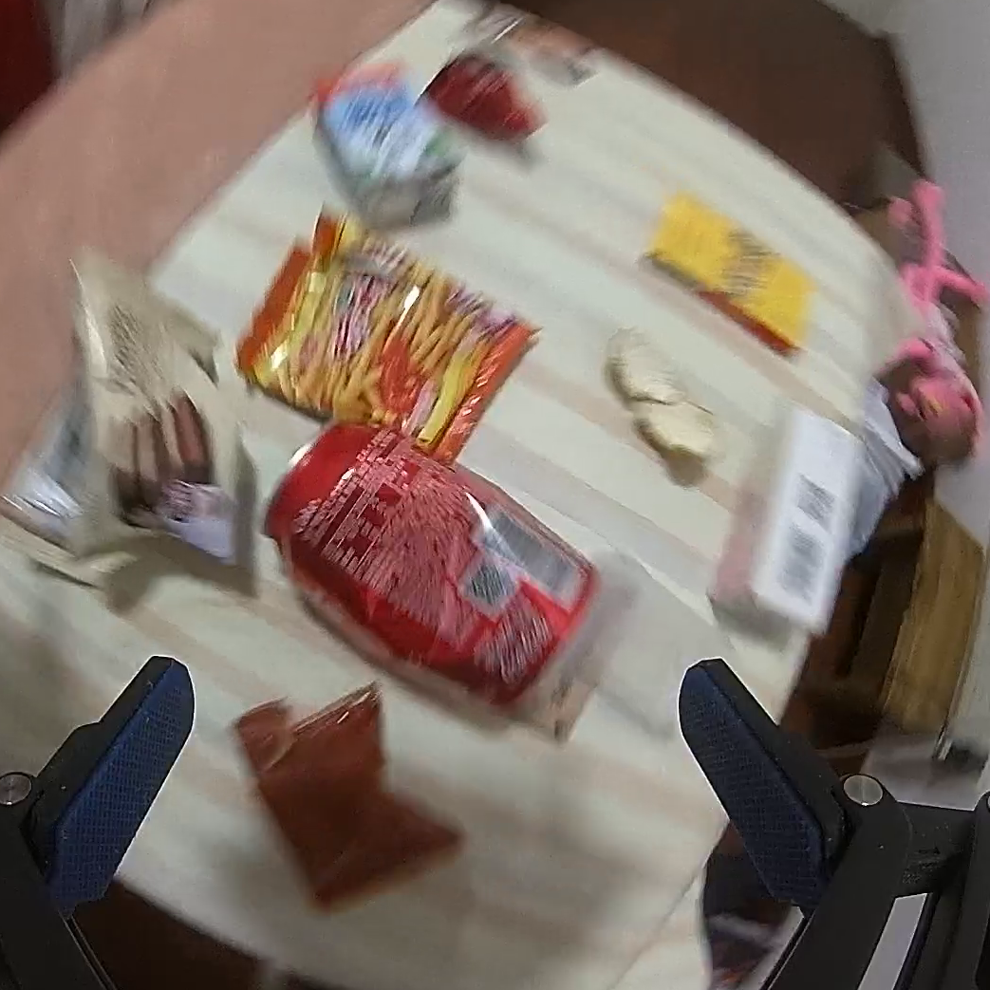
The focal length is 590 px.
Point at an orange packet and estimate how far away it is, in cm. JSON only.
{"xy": [357, 332], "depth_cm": 22.3}
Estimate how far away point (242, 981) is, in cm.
53.0
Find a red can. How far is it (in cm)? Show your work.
Location: (410, 551)
Opposite edges: (278, 488), (565, 644)
Apparent size = sqrt((565 - 278)^2 + (644 - 488)^2) = 327 px
Actual size: about 9.8 cm
Distance = focal length * actual size / apparent size = 590 * 9.8 / 327 = 17.7 cm
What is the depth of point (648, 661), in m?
0.23
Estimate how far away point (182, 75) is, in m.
0.26
